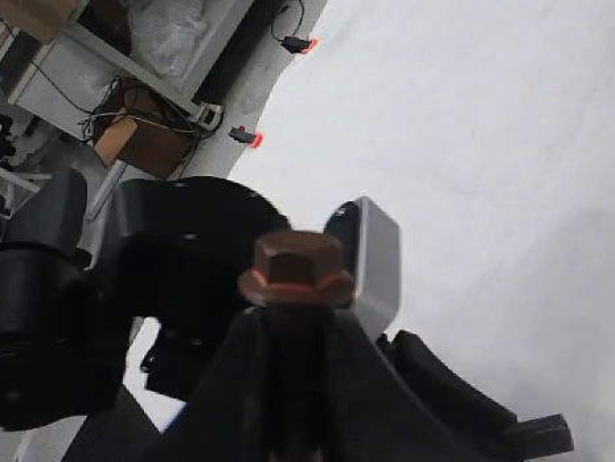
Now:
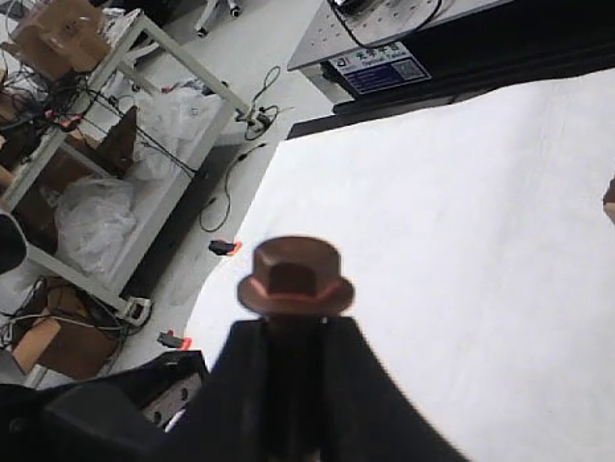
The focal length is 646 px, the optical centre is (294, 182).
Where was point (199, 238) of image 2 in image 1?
[270, 48]
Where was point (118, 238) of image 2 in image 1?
[189, 43]
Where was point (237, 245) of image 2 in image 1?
[312, 42]
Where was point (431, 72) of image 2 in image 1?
out of view
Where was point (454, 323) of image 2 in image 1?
[547, 127]
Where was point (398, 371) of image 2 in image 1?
[478, 173]
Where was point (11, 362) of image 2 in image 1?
[93, 156]
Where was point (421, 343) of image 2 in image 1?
[506, 146]
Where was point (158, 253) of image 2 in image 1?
[228, 60]
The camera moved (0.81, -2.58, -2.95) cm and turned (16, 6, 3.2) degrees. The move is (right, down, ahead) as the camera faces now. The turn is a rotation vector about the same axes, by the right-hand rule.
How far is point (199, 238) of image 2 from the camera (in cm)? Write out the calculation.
Same point in image 1: (270, 48)
Lens distortion: small
With the camera's turn undone = (270, 48) rotated by (-16, -6, -3.2) degrees = (200, 233)
Shift in y = 233 - 238 = -5 px, too small to triangulate
Depth by eye: about 238.7 cm
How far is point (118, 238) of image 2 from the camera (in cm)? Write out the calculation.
Same point in image 1: (189, 43)
Lens distortion: small
With the camera's turn undone = (189, 43) rotated by (-16, -6, -3.2) degrees = (118, 233)
Shift in y = 233 - 238 = -5 px, too small to triangulate
Depth by eye: about 241.5 cm
